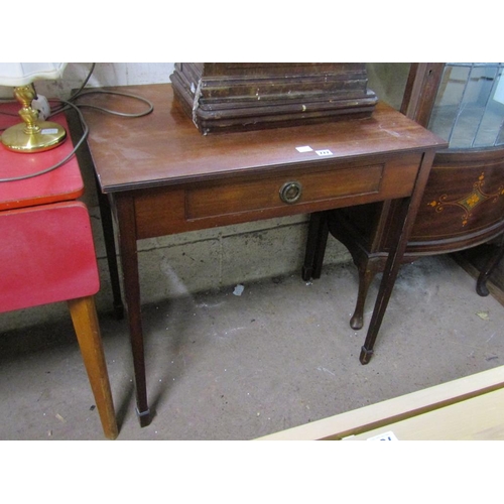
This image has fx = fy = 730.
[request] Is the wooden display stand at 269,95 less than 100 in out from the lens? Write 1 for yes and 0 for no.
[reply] 1
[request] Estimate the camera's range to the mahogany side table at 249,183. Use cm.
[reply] Depth: 176.2 cm.
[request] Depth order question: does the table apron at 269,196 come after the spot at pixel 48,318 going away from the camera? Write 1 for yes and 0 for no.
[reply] 0
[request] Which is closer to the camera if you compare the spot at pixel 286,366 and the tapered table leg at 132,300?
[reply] Closer: the tapered table leg at 132,300
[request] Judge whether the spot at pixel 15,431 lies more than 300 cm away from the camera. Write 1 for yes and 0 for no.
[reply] 0
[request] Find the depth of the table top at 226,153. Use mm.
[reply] Estimated at 1755 mm.
